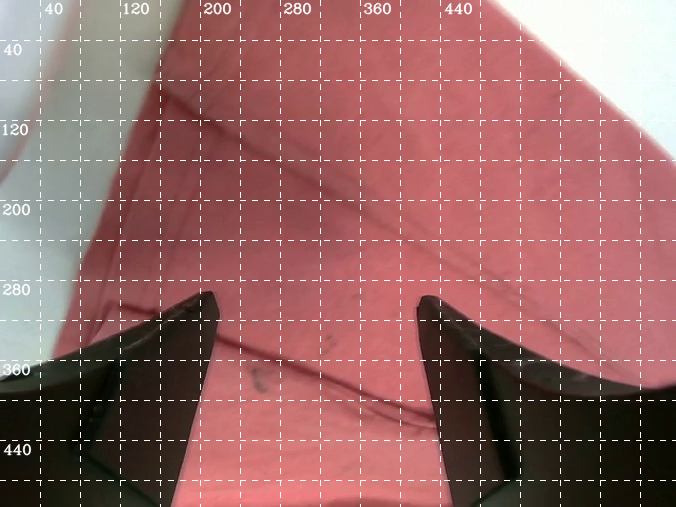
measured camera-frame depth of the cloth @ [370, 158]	176 millimetres
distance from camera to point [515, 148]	188 millimetres
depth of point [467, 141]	182 millimetres
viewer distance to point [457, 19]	164 millimetres
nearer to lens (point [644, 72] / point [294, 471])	point [644, 72]
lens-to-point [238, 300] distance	188 millimetres
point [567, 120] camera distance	188 millimetres
